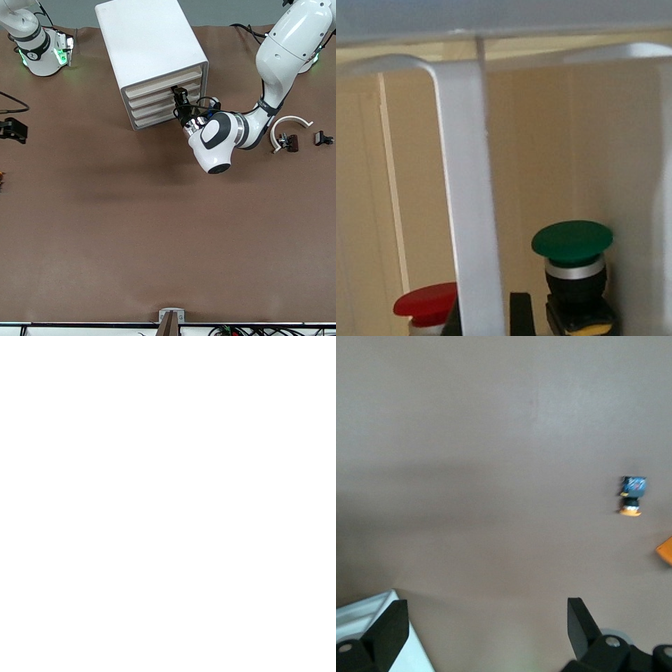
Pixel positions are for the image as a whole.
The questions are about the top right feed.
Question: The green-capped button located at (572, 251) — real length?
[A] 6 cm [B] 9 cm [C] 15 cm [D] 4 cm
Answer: [D]

